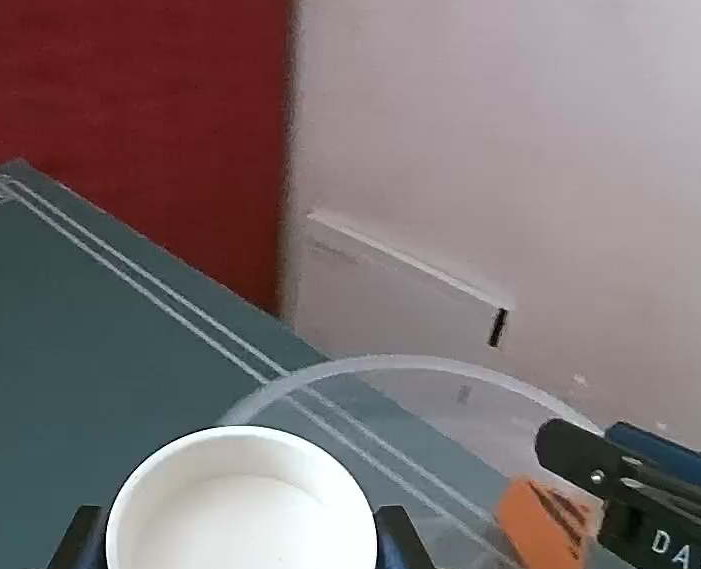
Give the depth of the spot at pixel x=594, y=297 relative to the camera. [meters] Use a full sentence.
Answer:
Relative to the camera, the spot at pixel x=594, y=297 sits at a depth of 0.751 meters.
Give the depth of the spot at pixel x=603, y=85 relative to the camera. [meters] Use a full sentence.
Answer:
Relative to the camera, the spot at pixel x=603, y=85 sits at a depth of 0.658 meters.
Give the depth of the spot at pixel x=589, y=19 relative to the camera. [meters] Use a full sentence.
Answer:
Relative to the camera, the spot at pixel x=589, y=19 sits at a depth of 0.638 meters.
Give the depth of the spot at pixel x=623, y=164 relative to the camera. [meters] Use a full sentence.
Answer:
Relative to the camera, the spot at pixel x=623, y=164 sits at a depth of 0.674 meters.
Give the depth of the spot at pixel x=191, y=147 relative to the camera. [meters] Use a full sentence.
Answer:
Relative to the camera, the spot at pixel x=191, y=147 sits at a depth of 0.790 meters.
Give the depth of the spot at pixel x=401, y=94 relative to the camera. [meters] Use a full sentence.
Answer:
Relative to the camera, the spot at pixel x=401, y=94 sits at a depth of 0.824 meters.
